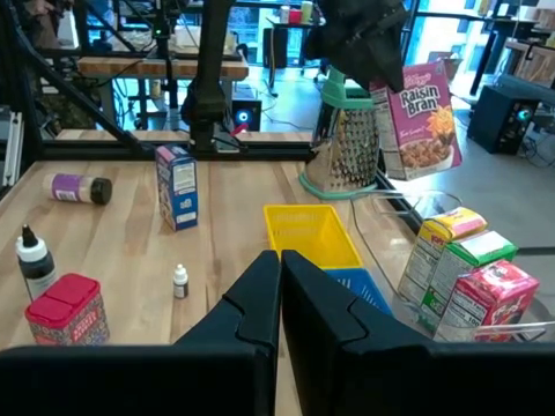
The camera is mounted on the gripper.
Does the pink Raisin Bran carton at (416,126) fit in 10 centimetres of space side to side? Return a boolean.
true
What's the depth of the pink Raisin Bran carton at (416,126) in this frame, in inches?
The pink Raisin Bran carton at (416,126) sits about 16.3 inches away.
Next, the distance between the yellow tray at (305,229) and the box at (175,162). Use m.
Straight line: 0.229 metres.
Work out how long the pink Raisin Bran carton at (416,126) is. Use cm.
Somewhere around 12.1 centimetres.
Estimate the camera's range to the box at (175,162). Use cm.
I'd estimate 55.7 centimetres.
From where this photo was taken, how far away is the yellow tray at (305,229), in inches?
It's about 23.8 inches away.
